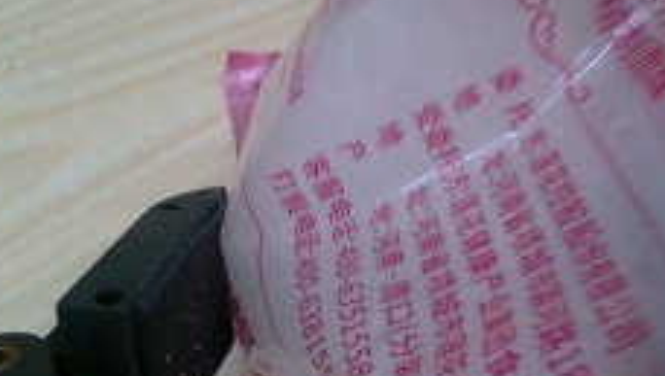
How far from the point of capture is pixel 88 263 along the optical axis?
150 mm

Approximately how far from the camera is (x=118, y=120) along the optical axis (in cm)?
17.9

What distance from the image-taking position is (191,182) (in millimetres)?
166

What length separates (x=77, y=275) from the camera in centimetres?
14.9

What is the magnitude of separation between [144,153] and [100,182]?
13 mm

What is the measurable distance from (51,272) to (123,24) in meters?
0.087

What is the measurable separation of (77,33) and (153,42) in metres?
0.023

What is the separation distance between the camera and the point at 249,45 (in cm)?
19.9

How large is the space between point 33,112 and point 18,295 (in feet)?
0.187

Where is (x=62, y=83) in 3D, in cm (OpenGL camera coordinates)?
(-7.5, 2.9, -18.6)

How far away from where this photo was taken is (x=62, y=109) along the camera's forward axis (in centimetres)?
18.0

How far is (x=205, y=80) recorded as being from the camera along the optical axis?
18.9 centimetres

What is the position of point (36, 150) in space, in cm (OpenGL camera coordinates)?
(-7.6, 0.9, -17.1)

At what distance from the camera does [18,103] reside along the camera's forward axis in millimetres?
181

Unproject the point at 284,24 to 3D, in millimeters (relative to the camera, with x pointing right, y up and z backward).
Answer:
(-15, 51, -206)

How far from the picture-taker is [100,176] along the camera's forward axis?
0.167 m
